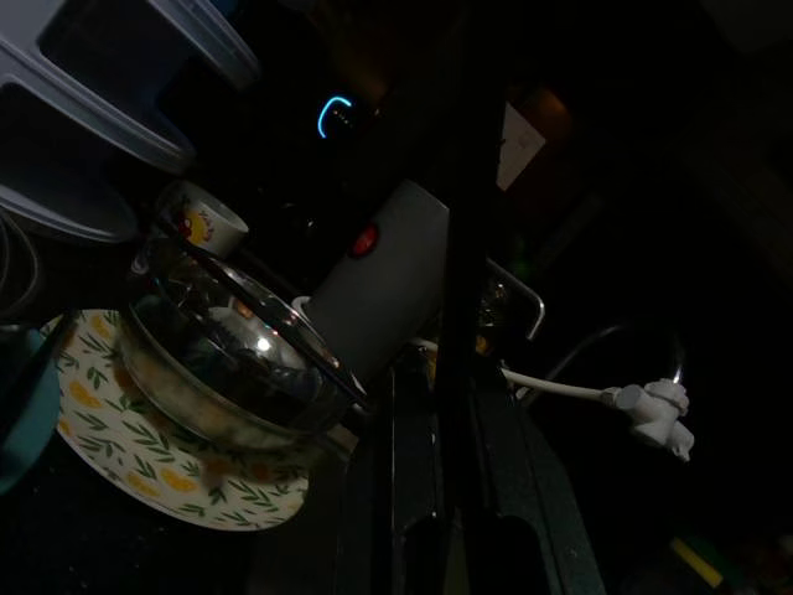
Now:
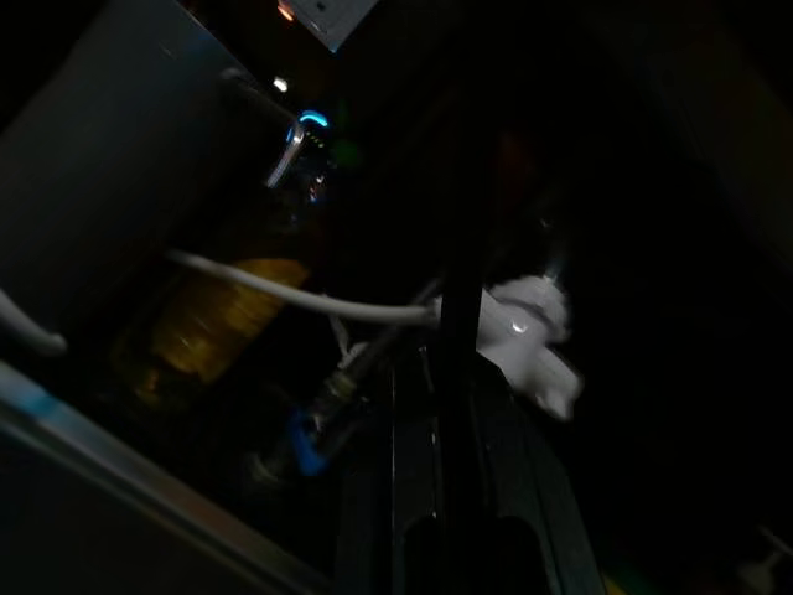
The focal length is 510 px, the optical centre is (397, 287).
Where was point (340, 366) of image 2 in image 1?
hidden
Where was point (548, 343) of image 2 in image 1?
[678, 419]
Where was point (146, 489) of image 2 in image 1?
hidden
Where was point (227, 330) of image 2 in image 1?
hidden
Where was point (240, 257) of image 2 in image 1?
hidden
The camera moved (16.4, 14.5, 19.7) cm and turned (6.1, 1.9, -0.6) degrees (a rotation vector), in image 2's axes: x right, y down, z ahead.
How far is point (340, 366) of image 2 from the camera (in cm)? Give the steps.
Match in image 1: hidden, so can't triangulate
Depth by eye ≈ 42.5 cm
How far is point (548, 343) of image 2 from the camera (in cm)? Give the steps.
Match in image 1: (678, 419)
Lens distortion: small
Without the rotation = (678, 419) rotated by (-6.1, -1.9, 0.6) degrees = (664, 479)
Parallax in y = 479 - 343 = 136 px
Pixels from centre = 479 - 287 = 192 px
Depth = (focal length · move down - pixels from centre · move ahead) / parallax = (510 · 14.5 - 192 · 19.7) / 136 = (7395 - 3782.4) / 136 = 3612.6 / 136 = 26.6 cm
